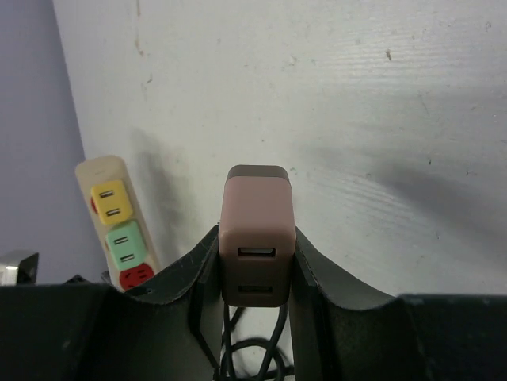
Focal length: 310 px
end effector tip to the small brown plastic plug at x=256, y=208 distance ... 42 millimetres.
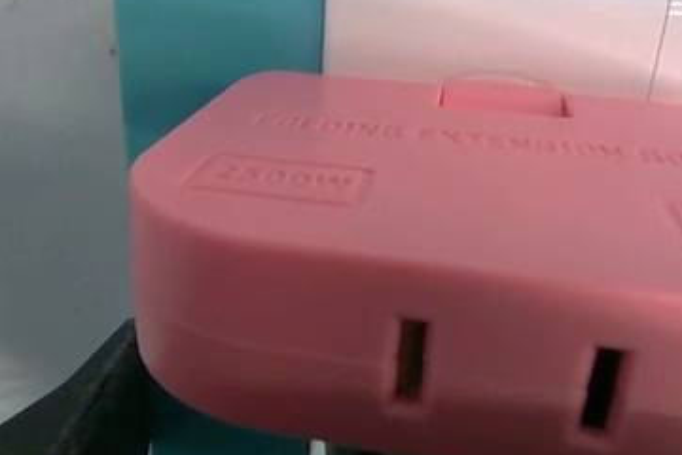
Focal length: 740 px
end effector tip to the pink folding extension socket at x=499, y=260 distance ... 94 millimetres.
